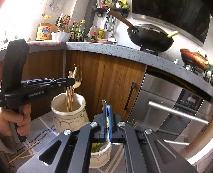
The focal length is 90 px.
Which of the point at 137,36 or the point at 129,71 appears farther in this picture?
the point at 137,36

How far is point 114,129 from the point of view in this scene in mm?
75

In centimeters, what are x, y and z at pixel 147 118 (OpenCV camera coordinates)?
(21.3, 16.8, 39.1)

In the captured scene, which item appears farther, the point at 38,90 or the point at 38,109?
the point at 38,109

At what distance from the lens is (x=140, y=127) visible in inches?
16.76

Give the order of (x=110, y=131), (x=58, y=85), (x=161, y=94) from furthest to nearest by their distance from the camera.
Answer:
(x=161, y=94) → (x=58, y=85) → (x=110, y=131)

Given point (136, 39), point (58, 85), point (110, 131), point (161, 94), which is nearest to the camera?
point (110, 131)

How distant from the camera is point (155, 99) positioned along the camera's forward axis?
34.3 cm

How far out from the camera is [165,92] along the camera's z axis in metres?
0.314

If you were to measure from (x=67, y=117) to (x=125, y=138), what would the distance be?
0.411 feet

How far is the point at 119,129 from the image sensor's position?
7.5 centimetres

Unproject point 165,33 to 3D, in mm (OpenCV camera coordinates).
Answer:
(346, -314, 337)

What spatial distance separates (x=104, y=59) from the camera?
38.3cm

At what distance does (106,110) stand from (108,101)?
0.350 meters

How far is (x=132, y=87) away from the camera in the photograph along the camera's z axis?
0.353 meters

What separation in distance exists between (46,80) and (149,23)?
3.265ft

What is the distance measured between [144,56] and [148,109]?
25.2 centimetres

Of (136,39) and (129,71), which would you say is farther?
(136,39)

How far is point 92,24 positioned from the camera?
0.854m

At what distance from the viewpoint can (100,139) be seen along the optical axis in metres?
0.066

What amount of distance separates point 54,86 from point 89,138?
0.100 metres

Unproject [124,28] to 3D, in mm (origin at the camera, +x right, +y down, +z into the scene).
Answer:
(199, -630, 755)

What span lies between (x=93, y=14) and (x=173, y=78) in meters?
1.095
